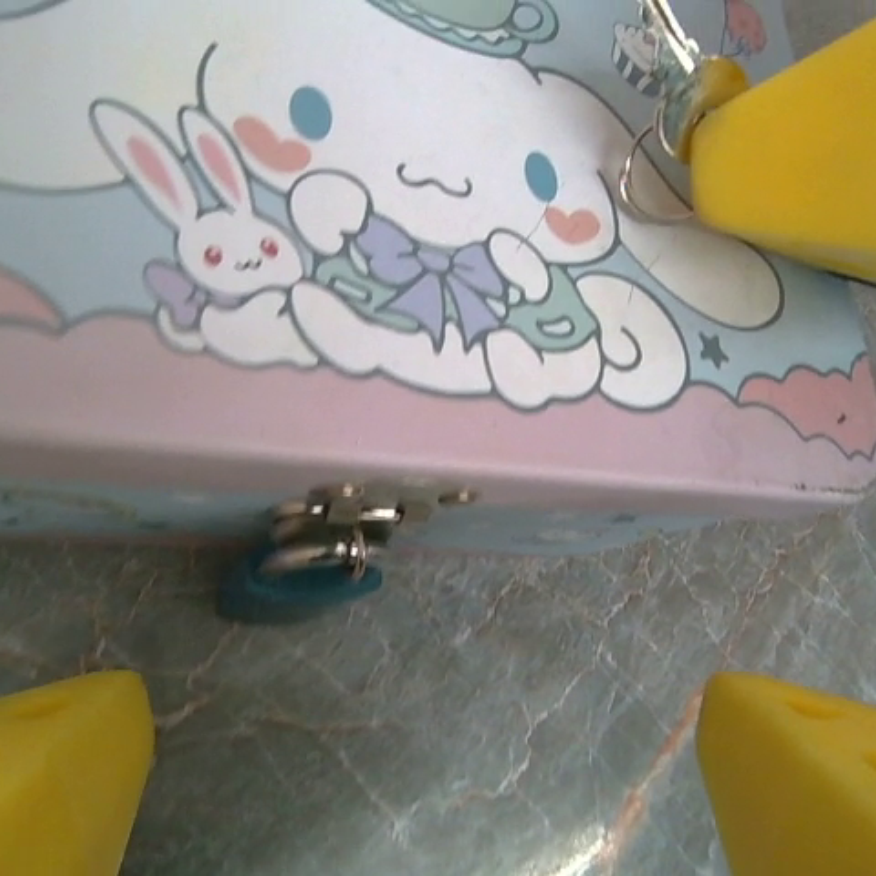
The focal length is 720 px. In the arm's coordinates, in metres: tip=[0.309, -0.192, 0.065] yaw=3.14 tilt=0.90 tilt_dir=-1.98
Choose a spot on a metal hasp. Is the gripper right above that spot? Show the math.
Metal hasp: at (360, 506)
Going straight down, the gripper lands at: (303, 705)
Gap right in the picture ≈ -0.009 m (measured parallel to the ground, though from here the point appears right of the landing spot)
Gap up in the picture ≈ 0.026 m
Picture right, in the arm's axes = (cos(yaw), sin(yaw)) = (cos(3.14), sin(3.14)) = (-1.000, 0.002)
Picture up, in the arm's axes = (-sin(yaw), cos(yaw)) = (-0.002, -1.000)
Move = gap right · picture right + gap up · picture up = -0.009 · (-1.000, 0.002) + 0.026 · (-0.002, -1.000) = (0.009, -0.026) m
Goal = tip + move = (0.309, -0.192) + (0.009, -0.026) = (0.318, -0.218) m
Length of the move = √(0.009² + (-0.026)²) = 0.028 m
Lined up (within 0.02 m)? 0.028 ≥ 0.02, so no
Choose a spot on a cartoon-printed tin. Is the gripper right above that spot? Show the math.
Cartoon-printed tin: at (389, 274)
Going straight down, the gripper lands at: (303, 705)
Gap right in the picture ≈ -0.013 m (measured parallel to the ground, though from here the point appears right of the landing spot)
Gap up in the picture ≈ 0.049 m
Picture right, in the arm's axes = (cos(yaw), sin(yaw)) = (cos(3.14), sin(3.14)) = (-1.000, 0.002)
Picture up, in the arm's axes = (-sin(yaw), cos(yaw)) = (-0.002, -1.000)
Move = gap right · picture right + gap up · picture up = -0.013 · (-1.000, 0.002) + 0.049 · (-0.002, -1.000) = (0.013, -0.049) m
Goal = tip + move = (0.309, -0.192) + (0.013, -0.049) = (0.322, -0.241) m
Length of the move = √(0.013² + (-0.049)²) = 0.051 m
Lined up (within 0.02 m)? 0.051 ≥ 0.02, so no
